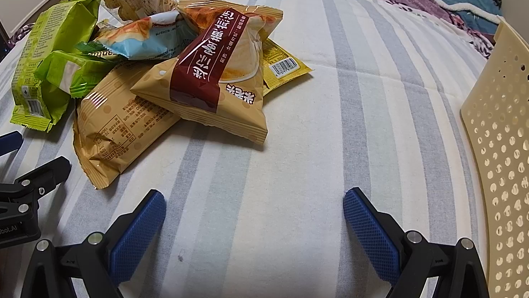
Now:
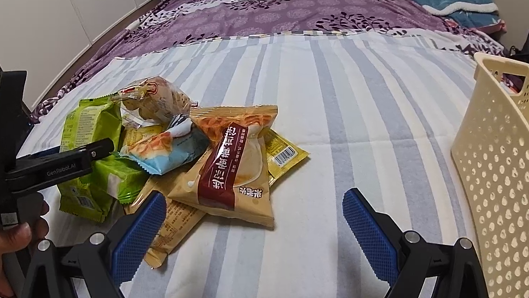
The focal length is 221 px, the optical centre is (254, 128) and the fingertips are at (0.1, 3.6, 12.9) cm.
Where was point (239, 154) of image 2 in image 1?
[233, 42]
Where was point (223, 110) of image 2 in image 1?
[218, 4]
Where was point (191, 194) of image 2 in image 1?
[161, 83]
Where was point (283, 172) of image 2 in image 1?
[280, 84]
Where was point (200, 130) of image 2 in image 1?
[187, 21]
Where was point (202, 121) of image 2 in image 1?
[192, 9]
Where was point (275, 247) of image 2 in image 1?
[264, 176]
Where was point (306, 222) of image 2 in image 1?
[305, 148]
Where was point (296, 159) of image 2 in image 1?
[297, 73]
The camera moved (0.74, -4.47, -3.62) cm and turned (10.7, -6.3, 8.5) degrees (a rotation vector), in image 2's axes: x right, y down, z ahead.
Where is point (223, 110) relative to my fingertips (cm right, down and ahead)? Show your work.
In image 1: (218, 4)
Lens distortion: too large to triangulate
Depth ≈ 19.7 cm
Right of the camera = (x - centre x) × depth / focal length = (223 - 254) × 19.7 / 221 = -2.8 cm
Down from the camera = (y - centre y) × depth / focal length = (110 - 128) × 19.7 / 221 = -1.6 cm
From the fingertips = (right, down, depth) - fingertips = (-2.8, -1.6, 19.7) - (0.1, 3.6, 12.9) = (-2.9, -5.2, 6.8) cm
Would closing now pinch that exact spot? no
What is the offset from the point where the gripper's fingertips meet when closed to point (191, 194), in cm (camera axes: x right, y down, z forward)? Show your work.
In image 1: (161, 83)
Lens distortion: too large to triangulate
Depth ≈ 15.1 cm
Right of the camera ≈ -4.6 cm
Down from the camera ≈ 4.8 cm
From the fingertips = (right, down, depth) - fingertips = (-4.6, 4.8, 15.1) - (0.1, 3.6, 12.9) = (-4.7, 1.2, 2.2) cm
Would closing now pinch that exact spot? no
